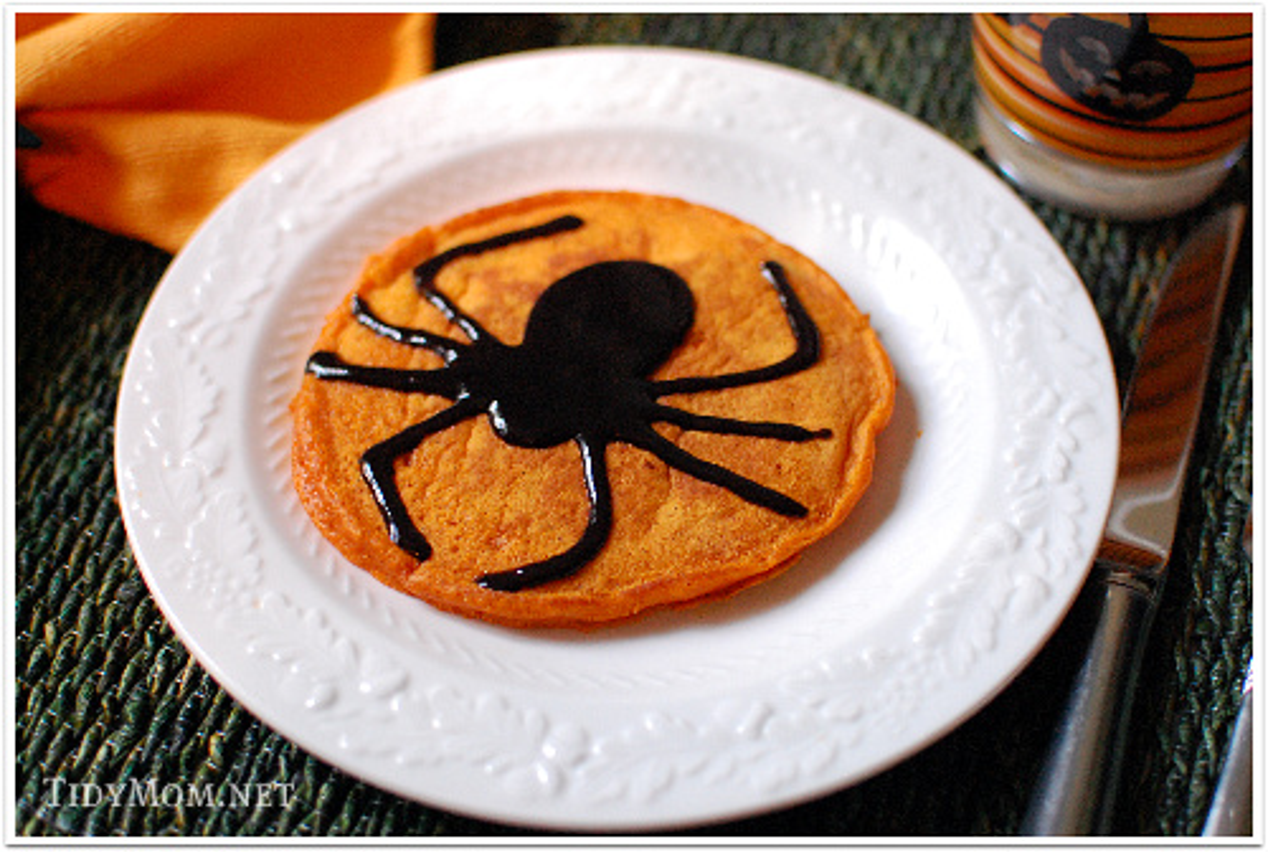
### Judging by depth only, is the black syrup spider nearer to the viewer than the orange cloth napkin located at [188, 100]? Reply YES or NO.
YES

### Taking depth into account, what's the distance between the black syrup spider located at [571, 389] and the silver knife located at [1139, 531]?
13.7 centimetres

### Estimate the distance between the camera and the silver knife.
39.3 centimetres

### Tell me how far into the scene the round pancake located at [546, 483] sits, measured from the camera.
39.5 centimetres

### I'd like the distance from the camera to the white plate.
37.3 centimetres

### The point at [396, 685] and the point at [262, 285]: which one is nearer to the camera?
the point at [396, 685]

### Estimate how far the round pancake located at [546, 483] lies from the white plate located at [665, 673] in the physical scene.
5.4 centimetres

### what is distance of the point at [696, 698] to the camera
36.5 centimetres

